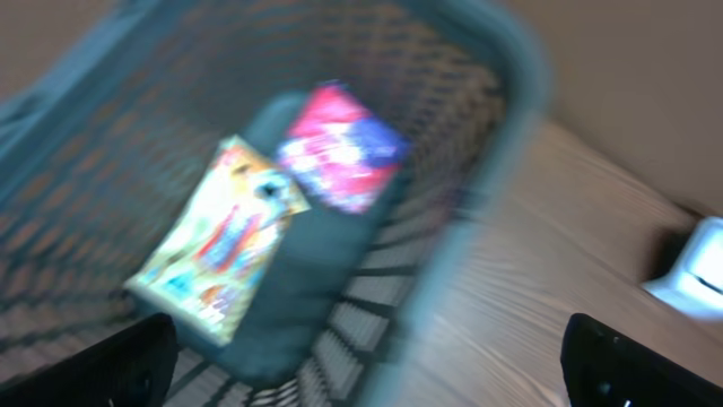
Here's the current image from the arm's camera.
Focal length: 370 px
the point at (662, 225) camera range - 600 mm
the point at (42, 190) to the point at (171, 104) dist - 125 mm
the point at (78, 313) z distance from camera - 336 mm
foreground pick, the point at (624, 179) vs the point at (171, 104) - the point at (171, 104)
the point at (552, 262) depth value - 558 mm
